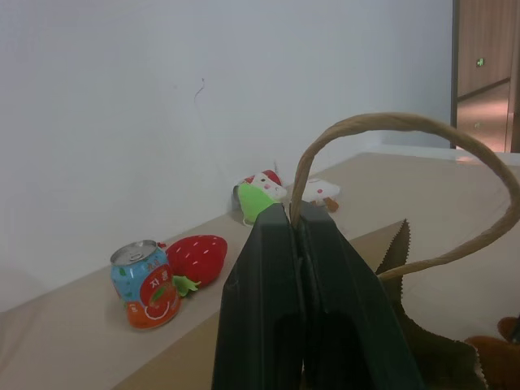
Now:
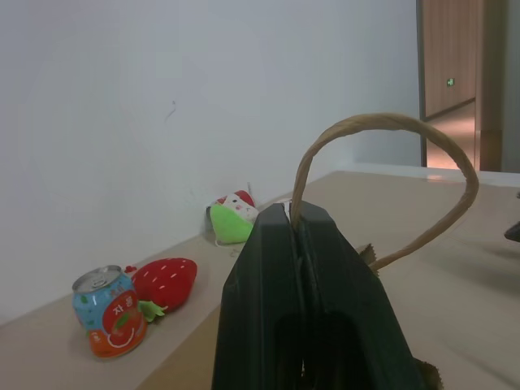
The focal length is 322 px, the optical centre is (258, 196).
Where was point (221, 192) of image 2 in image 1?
[248, 171]
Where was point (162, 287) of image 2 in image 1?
[195, 262]
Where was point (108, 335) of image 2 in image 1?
[145, 307]
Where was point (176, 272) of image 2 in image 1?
[208, 249]
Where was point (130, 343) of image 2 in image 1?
[165, 315]
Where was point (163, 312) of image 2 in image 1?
[196, 287]
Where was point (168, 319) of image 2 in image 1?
[201, 294]
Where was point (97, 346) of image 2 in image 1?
[134, 317]
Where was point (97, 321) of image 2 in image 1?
[134, 293]
